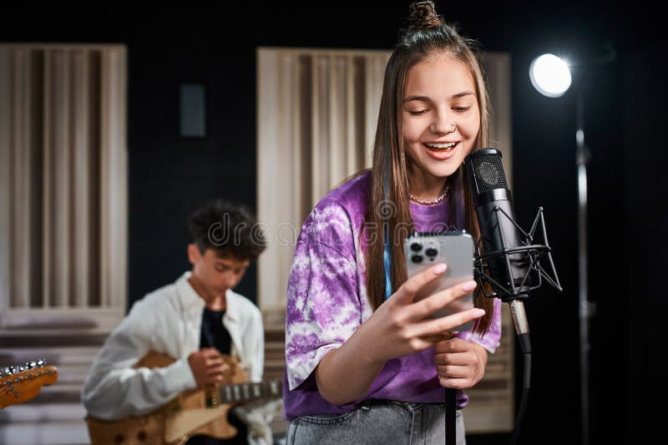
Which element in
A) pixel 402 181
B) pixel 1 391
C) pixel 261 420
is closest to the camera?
pixel 402 181

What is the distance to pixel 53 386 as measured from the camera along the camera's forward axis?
3336mm

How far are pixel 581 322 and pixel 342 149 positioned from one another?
167 cm

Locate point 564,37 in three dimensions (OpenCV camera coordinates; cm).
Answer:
(132, -106, 351)

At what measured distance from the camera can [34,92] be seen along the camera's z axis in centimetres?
343

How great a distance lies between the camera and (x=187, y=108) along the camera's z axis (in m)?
3.42

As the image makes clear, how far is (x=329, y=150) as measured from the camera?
11.5ft

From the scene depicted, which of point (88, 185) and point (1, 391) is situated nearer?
point (1, 391)

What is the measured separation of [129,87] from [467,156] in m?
2.85

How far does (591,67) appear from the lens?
12.0ft

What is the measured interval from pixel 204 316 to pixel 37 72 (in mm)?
1664

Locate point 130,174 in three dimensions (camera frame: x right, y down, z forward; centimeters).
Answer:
(-114, -27, 342)

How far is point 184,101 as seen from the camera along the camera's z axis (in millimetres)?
3418

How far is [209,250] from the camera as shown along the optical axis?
3.38 metres

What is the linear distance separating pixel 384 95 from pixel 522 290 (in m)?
0.43

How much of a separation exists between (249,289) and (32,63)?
1746 millimetres

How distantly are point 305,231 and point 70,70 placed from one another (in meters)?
2.92

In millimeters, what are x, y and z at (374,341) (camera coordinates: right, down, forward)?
(54, 160, 822)

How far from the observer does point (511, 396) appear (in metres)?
3.63

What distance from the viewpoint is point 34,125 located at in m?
3.42

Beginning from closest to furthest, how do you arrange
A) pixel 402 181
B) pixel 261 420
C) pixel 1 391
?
pixel 402 181 → pixel 1 391 → pixel 261 420

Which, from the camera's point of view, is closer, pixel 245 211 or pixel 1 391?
pixel 1 391
